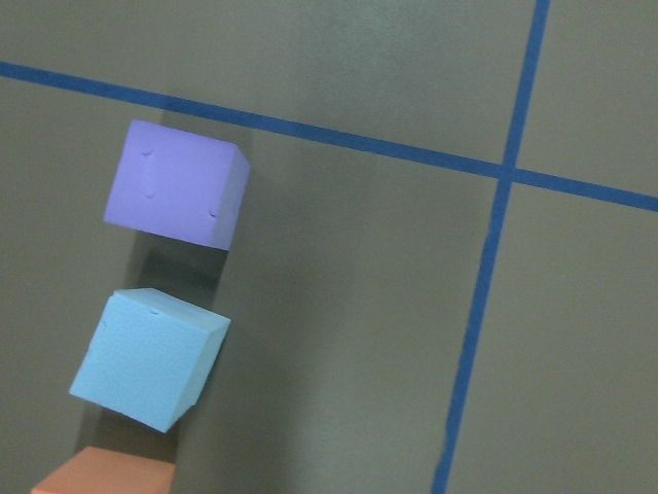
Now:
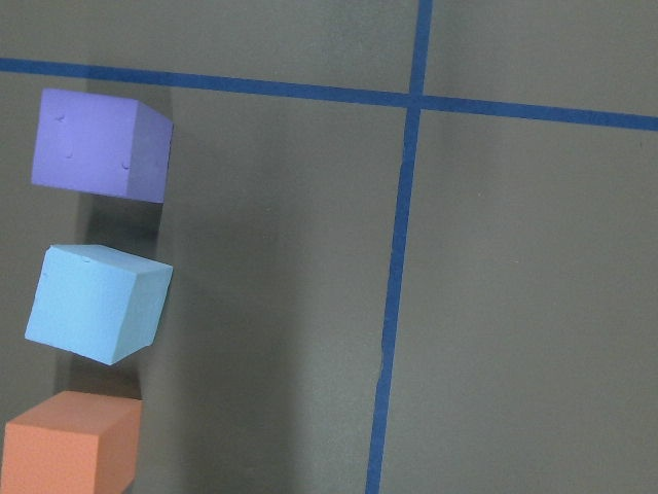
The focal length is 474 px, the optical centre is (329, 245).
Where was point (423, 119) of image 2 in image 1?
[513, 193]
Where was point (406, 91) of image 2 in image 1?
[499, 161]
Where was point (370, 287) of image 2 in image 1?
[442, 364]
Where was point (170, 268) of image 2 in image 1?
[228, 321]
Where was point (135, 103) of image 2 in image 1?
[233, 147]
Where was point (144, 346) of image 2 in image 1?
[190, 407]
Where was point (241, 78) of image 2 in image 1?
[328, 128]
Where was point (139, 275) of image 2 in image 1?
[210, 333]
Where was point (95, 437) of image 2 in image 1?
out of view
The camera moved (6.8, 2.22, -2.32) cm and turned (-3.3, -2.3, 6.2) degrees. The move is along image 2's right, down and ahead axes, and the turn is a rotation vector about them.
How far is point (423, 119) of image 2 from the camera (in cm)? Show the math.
Same point in image 1: (513, 193)
Lens distortion: small
Corrected for the turn = (513, 193) rotated by (3.3, 2.3, -6.2) degrees = (529, 143)
Disparity in x = 529 - 423 = 106 px
Pixels from centre = 529 - 329 = 200 px
Depth = (focal length * move right - pixels from centre * move ahead) / disparity = (474 * 6.8 - 200 * (-2.32)) / 106 = (3223.2 - (-464)) / 106 = 3687.2 / 106 = 34.8 cm
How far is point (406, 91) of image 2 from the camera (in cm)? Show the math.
Same point in image 1: (499, 161)
Lens distortion: small
Corrected for the turn = (499, 161) rotated by (3.3, 2.3, -6.2) degrees = (511, 112)
Disparity in x = 511 - 406 = 105 px
Pixels from centre = 511 - 329 = 182 px
Depth = (focal length * move right - pixels from centre * move ahead) / disparity = (474 * 6.8 - 182 * (-2.32)) / 105 = (3223.2 - (-422.24)) / 105 = 3645.44 / 105 = 34.7 cm
